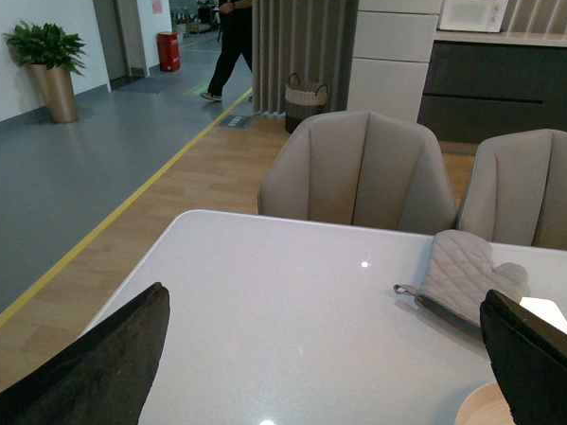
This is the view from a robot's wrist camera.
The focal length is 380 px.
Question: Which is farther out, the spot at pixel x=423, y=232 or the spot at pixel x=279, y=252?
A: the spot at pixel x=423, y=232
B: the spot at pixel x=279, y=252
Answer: A

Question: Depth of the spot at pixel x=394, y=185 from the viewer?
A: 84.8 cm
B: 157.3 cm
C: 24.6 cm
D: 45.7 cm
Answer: A

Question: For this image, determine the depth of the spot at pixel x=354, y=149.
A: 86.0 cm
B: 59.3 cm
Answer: A

